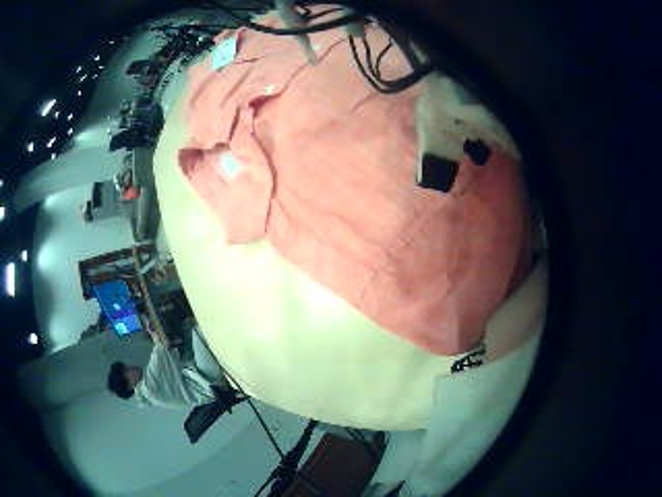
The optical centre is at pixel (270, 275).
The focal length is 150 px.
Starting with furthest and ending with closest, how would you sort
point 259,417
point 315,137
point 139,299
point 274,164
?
point 139,299 > point 259,417 > point 274,164 > point 315,137

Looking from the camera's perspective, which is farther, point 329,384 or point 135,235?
point 135,235

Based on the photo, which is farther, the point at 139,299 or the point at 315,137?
the point at 139,299

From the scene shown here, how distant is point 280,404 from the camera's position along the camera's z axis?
0.785ft

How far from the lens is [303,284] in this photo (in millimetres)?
141

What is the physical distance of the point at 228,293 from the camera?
0.229m

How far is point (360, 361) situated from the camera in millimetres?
121

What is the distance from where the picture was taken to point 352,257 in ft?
0.330

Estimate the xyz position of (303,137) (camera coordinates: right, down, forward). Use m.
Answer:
(0.026, -0.109, 0.095)

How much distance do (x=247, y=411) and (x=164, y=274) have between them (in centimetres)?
240.3

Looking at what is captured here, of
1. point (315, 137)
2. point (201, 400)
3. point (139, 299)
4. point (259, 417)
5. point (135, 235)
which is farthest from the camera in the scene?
point (135, 235)

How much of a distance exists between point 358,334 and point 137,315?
2165 millimetres

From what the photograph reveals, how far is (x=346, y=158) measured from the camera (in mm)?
84

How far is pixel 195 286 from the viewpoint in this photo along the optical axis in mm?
312

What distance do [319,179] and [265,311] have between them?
0.150 meters

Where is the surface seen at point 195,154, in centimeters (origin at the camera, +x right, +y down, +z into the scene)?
(-10.3, -16.7, 16.4)

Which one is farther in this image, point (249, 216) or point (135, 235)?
point (135, 235)

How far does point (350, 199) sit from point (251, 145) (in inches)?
4.04

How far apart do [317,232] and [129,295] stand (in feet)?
5.322

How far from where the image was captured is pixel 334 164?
0.091 meters

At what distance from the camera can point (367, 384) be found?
0.396 feet

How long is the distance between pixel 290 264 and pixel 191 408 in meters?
1.302

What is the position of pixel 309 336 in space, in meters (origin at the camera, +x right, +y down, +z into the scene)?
(0.041, 0.064, 0.153)
